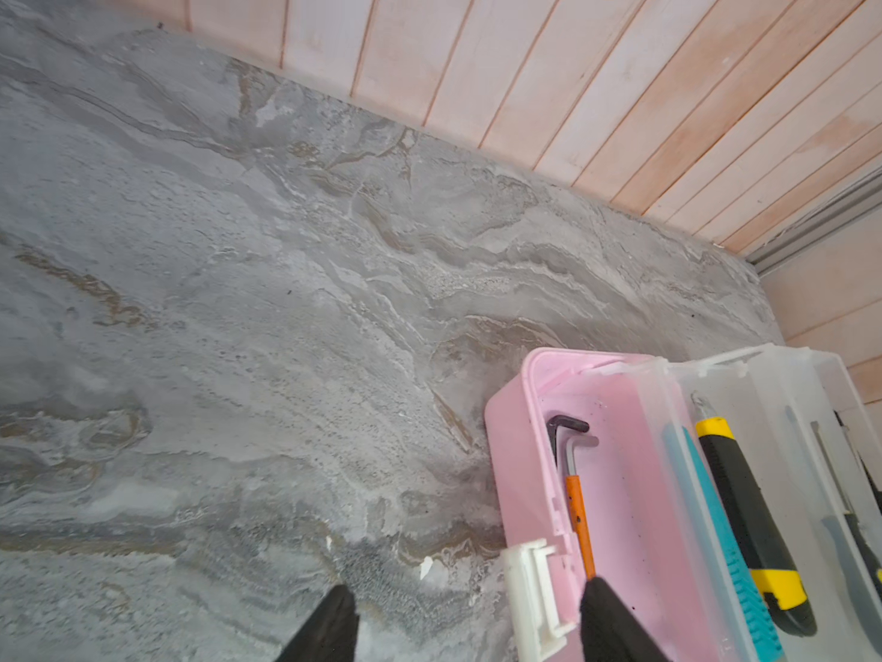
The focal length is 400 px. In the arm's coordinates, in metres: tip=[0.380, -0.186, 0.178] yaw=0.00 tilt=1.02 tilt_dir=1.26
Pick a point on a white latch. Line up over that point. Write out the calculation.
White latch: at (541, 635)
Where the gripper would land: (329, 601)
Gap right in the picture ≈ 0.090 m
Gap up in the picture ≈ -0.014 m
Picture right, in the arm's axes = (cos(yaw), sin(yaw)) = (cos(0.00), sin(0.00)) = (1.000, 0.000)
Picture up, in the arm's axes = (-sin(yaw), cos(yaw)) = (0.000, 1.000)
Move = gap right · picture right + gap up · picture up = 0.090 · (1.000, 0.000) + (-0.014) · (0.000, 1.000) = (0.090, -0.014) m
Goal = tip + move = (0.380, -0.186) + (0.090, -0.014) = (0.470, -0.200) m
Length of the move = √(0.090² + (-0.014)²) = 0.091 m
Already lined up (within 0.02 m)? 0.091 ≥ 0.02, so no
